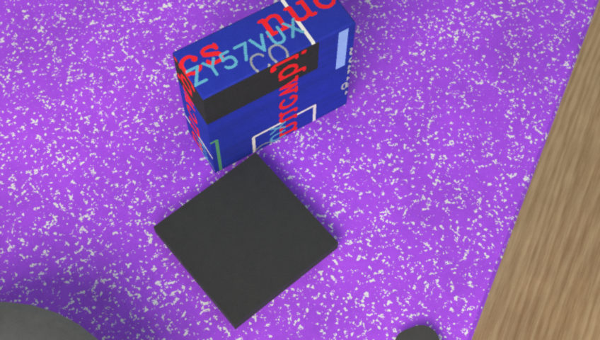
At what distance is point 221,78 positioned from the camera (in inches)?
15.73

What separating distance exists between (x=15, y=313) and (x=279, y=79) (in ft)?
0.516

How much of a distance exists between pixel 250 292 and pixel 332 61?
0.117 meters

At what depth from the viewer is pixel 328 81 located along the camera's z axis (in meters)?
0.448

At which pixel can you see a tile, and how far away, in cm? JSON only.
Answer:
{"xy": [245, 239], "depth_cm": 43.9}

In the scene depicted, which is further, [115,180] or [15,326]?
[115,180]

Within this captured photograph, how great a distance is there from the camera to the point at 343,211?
454mm

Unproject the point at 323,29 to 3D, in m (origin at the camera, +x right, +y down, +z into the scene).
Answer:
(0.011, -0.064, 0.412)

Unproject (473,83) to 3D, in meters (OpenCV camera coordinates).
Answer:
(0.094, -0.047, 0.488)

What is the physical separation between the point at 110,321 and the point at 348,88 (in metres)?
0.174

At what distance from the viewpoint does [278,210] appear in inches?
17.57

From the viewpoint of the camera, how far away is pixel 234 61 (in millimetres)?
404

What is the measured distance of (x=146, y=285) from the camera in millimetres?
436

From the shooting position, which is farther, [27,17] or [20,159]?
[27,17]

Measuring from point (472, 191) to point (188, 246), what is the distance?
5.78 inches

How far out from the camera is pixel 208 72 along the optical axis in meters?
0.401

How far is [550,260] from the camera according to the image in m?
1.098
